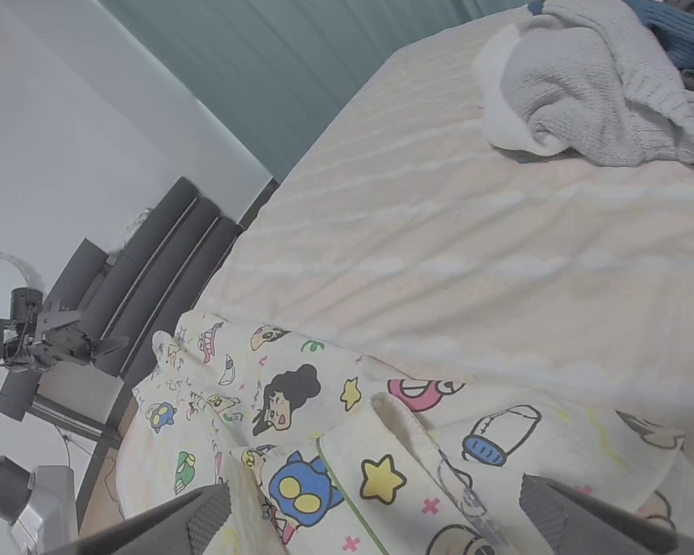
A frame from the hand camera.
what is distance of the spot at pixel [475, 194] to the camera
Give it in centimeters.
27
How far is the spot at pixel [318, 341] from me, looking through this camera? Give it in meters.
0.25
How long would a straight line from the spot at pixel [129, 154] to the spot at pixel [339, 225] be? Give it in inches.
73
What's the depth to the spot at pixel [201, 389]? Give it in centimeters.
29
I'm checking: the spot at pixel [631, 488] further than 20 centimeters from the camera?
Nope.
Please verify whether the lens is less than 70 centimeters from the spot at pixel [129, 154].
Nope.
